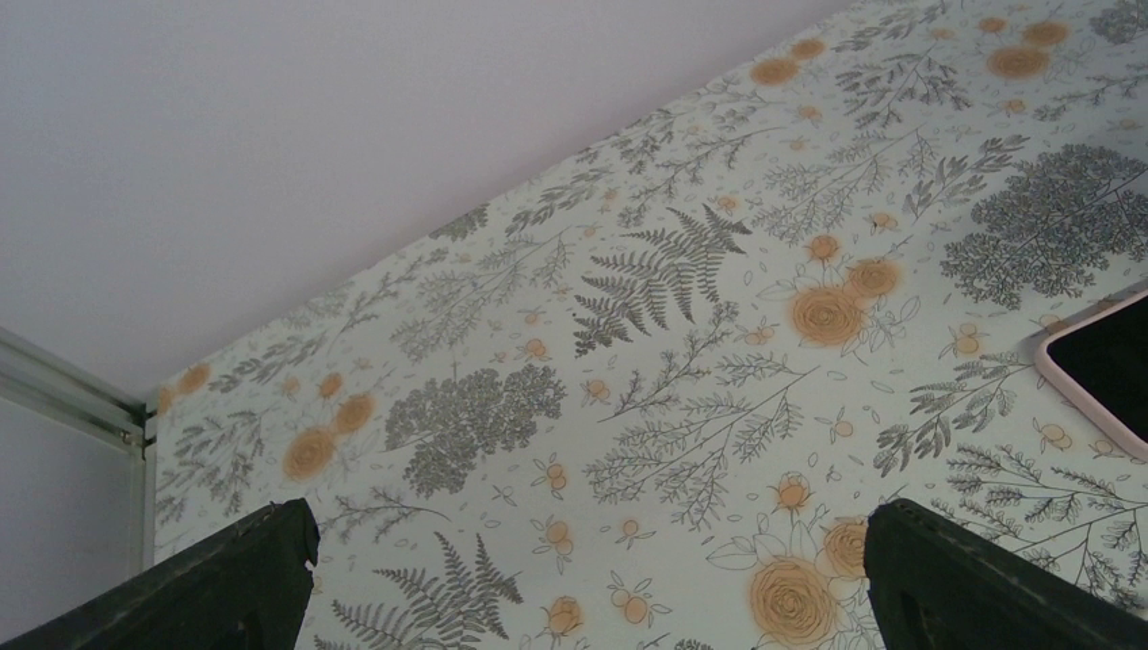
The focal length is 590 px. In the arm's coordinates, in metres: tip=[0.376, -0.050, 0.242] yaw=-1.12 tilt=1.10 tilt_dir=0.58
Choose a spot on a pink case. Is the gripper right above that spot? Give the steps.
Pink case: pixel (1053, 373)
Going straight down, the gripper lands: below the image
Error right in the image ≈ 0.196 m
Error up in the image ≈ 0.133 m
Image right, in the arm's axes = (cos(yaw), sin(yaw)) = (cos(-1.12), sin(-1.12)) = (0.436, -0.900)
Image up, in the arm's axes = (-sin(yaw), cos(yaw)) = (0.900, 0.436)
Move = error right × image right + error up × image up = 0.196 × (0.436, -0.900) + 0.133 × (0.900, 0.436) = (0.205, -0.118) m
Target = tip + move = (0.376, -0.050) + (0.205, -0.118) = (0.581, -0.168) m
Length of the move = √(0.205² + (-0.118)²) = 0.237 m
Lined up (within 0.02 m)? 0.237 ≥ 0.02, so no
